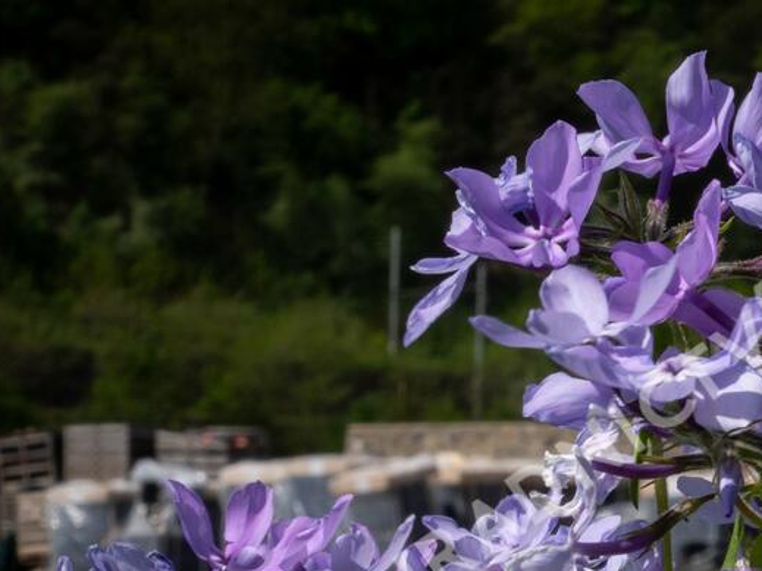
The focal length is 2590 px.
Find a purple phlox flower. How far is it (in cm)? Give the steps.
Pixel: (513, 219)
Edges: (404, 331), (586, 157)
Apparent size = √((586 - 404)² + (331 - 157)²) = 252 px
Physical size ≈ 3.6 cm
Depth = focal length · physical size / apparent size = 2590 · 3.6 / 252 = 37.0 cm
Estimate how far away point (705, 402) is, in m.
0.35
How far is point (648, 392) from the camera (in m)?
0.35
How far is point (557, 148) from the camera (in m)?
0.37
